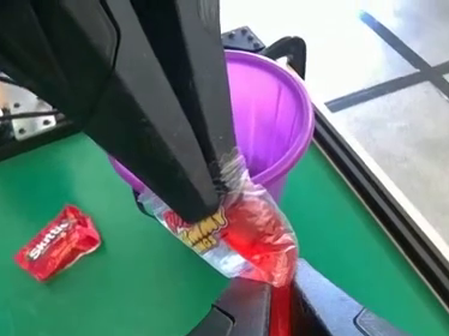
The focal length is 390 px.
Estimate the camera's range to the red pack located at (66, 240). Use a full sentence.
In camera coordinates, the red pack located at (66, 240) has a depth of 39.8 cm.

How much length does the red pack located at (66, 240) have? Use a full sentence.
In the real world, the longest dimension of the red pack located at (66, 240) is about 7.8 cm.

